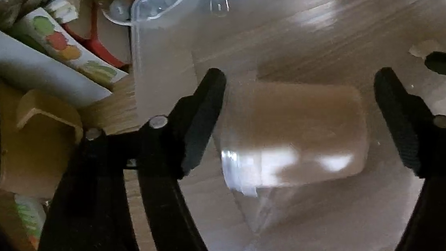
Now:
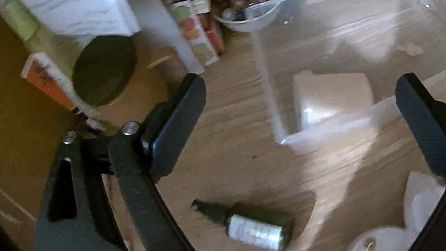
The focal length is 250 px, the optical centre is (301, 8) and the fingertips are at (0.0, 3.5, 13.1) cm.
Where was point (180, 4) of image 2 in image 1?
[33, 14]
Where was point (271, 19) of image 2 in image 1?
[187, 9]
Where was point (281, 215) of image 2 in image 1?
out of view
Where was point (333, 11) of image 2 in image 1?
out of view
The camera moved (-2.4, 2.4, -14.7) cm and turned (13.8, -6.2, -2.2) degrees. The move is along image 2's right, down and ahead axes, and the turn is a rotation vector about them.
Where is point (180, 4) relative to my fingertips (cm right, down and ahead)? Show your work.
Match in image 1: (33, 14)
Lens distortion: too large to triangulate
Estimated depth ≈ 24.4 cm
Right of the camera ≈ -12.9 cm
Down from the camera ≈ -0.4 cm
Offset = (right, down, depth) − fingertips = (-12.9, -0.4, 24.4) − (0.0, 3.5, 13.1) = (-12.9, -3.9, 11.3) cm
Between the fingers? no
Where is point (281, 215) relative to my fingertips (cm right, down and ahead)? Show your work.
Match in image 1: out of view, so can't triangulate
Estimated depth ≈ 15.9 cm
Right of the camera ≈ -1.7 cm
Down from the camera ≈ 17.8 cm
Offset = (right, down, depth) − fingertips = (-1.7, 17.8, 15.9) − (0.0, 3.5, 13.1) = (-1.7, 14.3, 2.8) cm
Between the fingers? no
